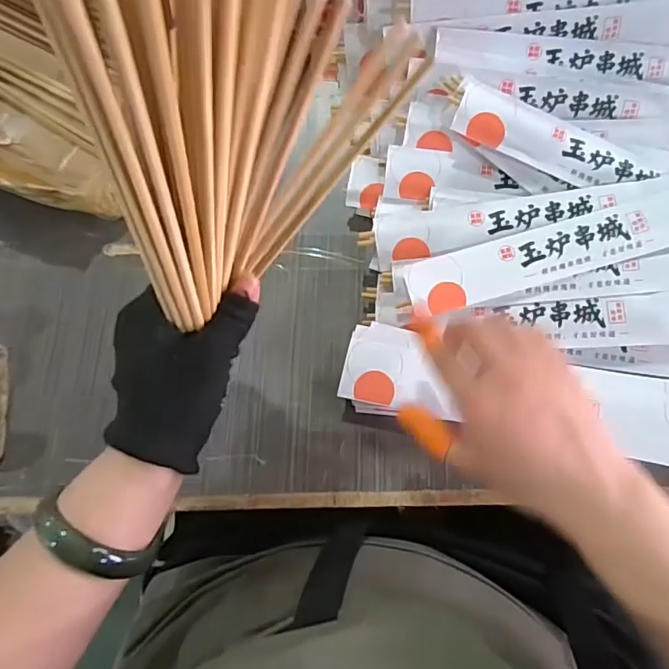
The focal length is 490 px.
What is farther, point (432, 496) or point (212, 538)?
point (212, 538)

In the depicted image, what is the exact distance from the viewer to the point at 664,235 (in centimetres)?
35.3

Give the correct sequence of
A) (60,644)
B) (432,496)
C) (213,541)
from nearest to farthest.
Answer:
(60,644), (432,496), (213,541)

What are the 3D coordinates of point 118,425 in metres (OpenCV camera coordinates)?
(-0.118, 0.048, 0.303)

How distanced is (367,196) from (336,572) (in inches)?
11.16

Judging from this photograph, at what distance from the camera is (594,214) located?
14.38 inches

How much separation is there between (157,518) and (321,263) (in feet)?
0.729

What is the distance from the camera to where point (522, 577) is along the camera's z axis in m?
0.395

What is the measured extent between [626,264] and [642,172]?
0.083 metres

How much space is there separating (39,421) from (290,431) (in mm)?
193

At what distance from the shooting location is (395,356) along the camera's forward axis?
0.384 meters

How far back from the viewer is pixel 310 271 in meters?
0.427

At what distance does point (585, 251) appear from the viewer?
0.364 meters

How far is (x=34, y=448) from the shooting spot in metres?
0.420

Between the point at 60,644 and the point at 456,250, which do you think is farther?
the point at 456,250

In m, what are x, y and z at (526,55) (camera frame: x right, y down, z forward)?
(0.164, -0.239, 0.379)

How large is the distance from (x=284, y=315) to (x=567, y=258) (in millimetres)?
237

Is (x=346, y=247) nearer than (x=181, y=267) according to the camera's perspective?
No

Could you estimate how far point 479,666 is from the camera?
28.8cm

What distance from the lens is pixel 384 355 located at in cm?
38.6

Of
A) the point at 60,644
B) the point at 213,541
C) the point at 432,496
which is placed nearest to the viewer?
the point at 60,644

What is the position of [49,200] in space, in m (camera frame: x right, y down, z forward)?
(-0.222, -0.110, 0.416)

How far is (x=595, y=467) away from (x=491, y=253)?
17.9cm
